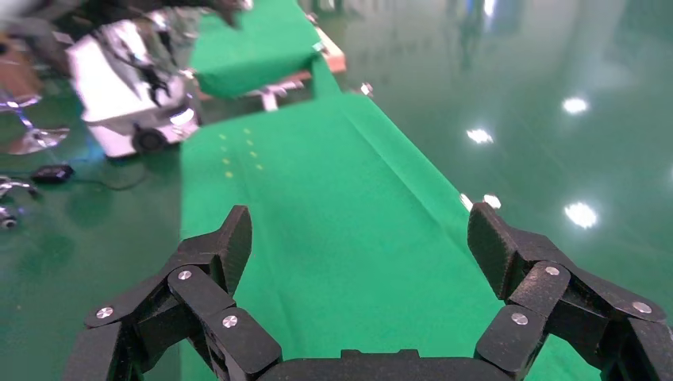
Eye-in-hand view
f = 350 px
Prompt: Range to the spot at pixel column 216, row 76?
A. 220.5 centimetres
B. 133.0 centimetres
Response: B

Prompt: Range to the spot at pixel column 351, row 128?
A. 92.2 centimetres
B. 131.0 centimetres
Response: A

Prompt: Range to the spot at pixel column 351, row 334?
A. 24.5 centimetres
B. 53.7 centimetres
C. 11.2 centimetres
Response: B

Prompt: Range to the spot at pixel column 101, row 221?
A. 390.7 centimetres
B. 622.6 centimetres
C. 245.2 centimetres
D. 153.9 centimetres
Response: D

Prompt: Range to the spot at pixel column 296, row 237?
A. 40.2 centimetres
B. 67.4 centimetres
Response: B

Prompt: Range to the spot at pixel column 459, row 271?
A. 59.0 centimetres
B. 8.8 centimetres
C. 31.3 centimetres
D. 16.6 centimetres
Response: A

